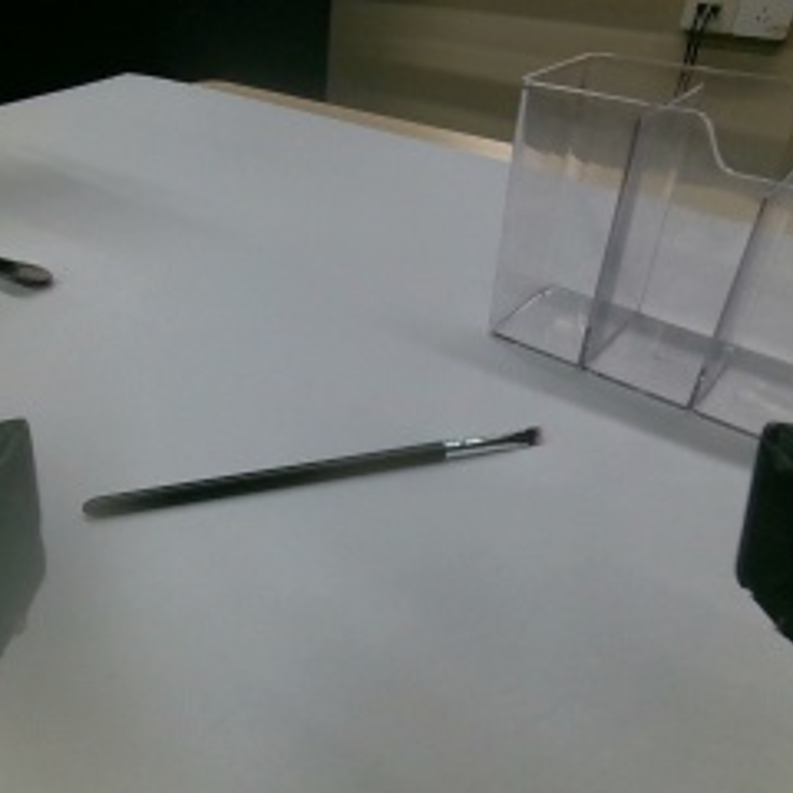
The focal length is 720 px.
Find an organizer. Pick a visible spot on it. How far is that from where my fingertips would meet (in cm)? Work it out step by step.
Where the fingertips would meet: pixel (379, 436), depth ≈ 11.2 cm
Organizer: pixel (735, 206), depth ≈ 21.3 cm
Ahead = object depth - fingertip depth = 21.3 - 11.2 = 10.1 cm
Right of the fingertips ≈ 11.5 cm
Down from the fingertips ≈ -6.3 cm
Distance = √(ahead² + right² + down²) = √(10.1² + 11.5² + (-6.3)²) = 16.6 cm
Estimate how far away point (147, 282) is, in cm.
33.9
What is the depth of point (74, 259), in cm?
35.9
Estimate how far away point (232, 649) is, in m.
0.181
